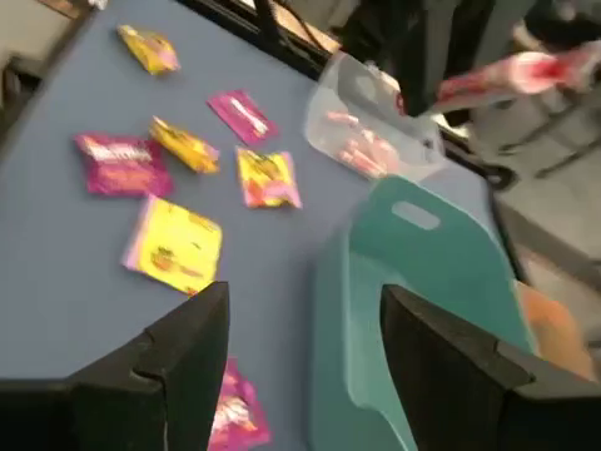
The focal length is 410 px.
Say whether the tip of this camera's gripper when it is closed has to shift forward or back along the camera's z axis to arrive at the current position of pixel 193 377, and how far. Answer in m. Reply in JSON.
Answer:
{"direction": "back", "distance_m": 0.040}

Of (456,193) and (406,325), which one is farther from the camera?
(456,193)

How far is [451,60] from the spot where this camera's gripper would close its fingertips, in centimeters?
13.8

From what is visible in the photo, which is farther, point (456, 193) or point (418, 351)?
point (456, 193)

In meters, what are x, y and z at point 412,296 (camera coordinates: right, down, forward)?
(0.026, 0.017, 0.098)

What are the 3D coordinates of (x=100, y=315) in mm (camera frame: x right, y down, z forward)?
(-150, 67, 294)

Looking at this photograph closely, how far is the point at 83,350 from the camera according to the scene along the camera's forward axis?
0.275 m

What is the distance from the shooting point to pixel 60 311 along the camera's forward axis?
27.9 cm

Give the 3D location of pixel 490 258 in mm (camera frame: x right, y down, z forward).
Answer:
(203, 36, 450)

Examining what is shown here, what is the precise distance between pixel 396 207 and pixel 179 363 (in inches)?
16.73

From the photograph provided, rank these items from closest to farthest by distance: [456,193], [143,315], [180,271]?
[143,315], [180,271], [456,193]

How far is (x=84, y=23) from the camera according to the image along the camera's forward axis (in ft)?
1.459

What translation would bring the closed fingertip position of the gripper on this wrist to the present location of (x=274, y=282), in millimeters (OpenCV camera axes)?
(-29, 38, 298)

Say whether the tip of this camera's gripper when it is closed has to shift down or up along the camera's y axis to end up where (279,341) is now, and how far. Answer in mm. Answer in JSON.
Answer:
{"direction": "down", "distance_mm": 88}

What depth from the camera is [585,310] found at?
2.792 metres

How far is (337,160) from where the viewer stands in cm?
58.4

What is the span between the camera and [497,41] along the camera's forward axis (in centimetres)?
16.9

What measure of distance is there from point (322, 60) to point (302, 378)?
0.524 metres

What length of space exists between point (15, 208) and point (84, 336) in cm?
11.5

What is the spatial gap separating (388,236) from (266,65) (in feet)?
1.077

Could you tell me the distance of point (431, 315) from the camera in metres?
0.087

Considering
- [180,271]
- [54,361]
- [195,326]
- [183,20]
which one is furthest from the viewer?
[183,20]

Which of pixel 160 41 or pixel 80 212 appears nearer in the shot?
pixel 80 212

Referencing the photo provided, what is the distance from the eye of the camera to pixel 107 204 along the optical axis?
1.127ft

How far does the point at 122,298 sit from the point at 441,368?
288mm

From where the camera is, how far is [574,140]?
370.2cm

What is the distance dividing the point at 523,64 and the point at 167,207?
30.3cm
